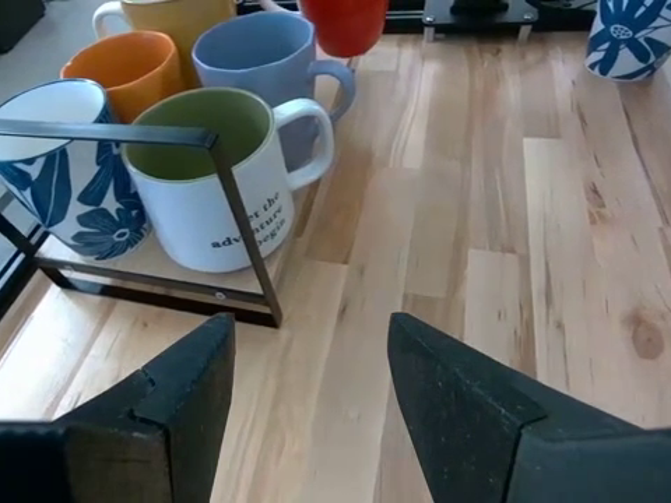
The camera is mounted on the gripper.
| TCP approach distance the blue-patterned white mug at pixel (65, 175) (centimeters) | 17.0 |
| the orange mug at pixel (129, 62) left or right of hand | left |
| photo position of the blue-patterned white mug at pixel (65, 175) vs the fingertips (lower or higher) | higher |
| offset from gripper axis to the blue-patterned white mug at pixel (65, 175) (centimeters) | left: 13.6 / up: 0.9 |
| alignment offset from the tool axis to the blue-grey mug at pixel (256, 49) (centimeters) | left: 2.7 / up: 8.7 |
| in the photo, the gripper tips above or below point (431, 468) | above |
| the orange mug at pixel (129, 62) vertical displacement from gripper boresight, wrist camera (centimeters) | up: 7.8 |
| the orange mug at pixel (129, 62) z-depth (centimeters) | 36.2 |
